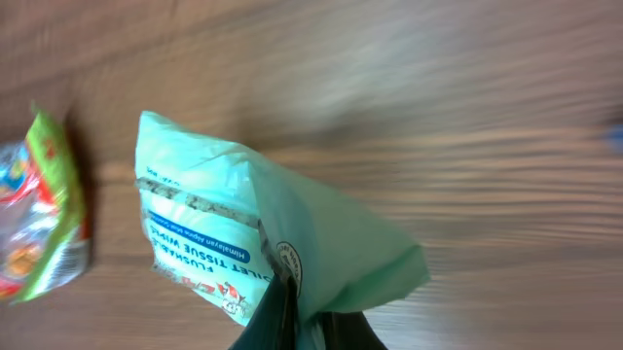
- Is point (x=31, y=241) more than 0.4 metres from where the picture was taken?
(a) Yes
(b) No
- b
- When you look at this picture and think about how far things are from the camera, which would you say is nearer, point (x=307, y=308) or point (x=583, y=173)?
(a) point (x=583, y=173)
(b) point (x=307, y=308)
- b
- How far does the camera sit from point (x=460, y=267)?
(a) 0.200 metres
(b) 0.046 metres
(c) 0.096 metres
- a
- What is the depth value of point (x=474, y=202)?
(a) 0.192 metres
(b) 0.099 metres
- a
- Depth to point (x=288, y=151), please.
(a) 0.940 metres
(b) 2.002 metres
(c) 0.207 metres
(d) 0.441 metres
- c
